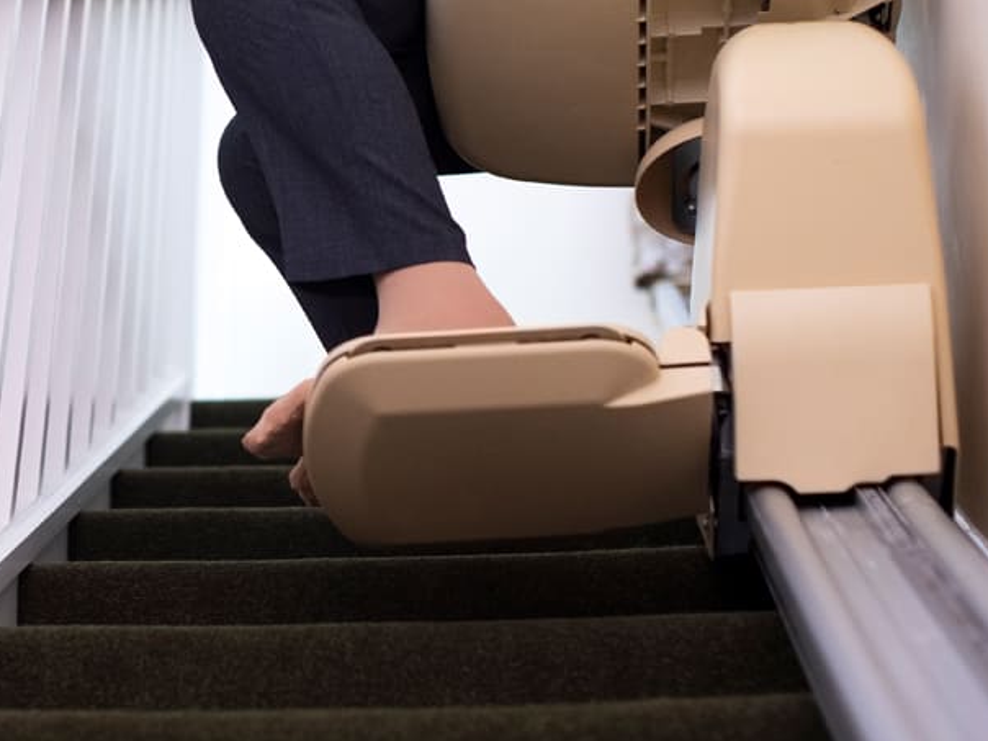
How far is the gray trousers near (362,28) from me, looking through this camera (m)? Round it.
Around 1.8 m
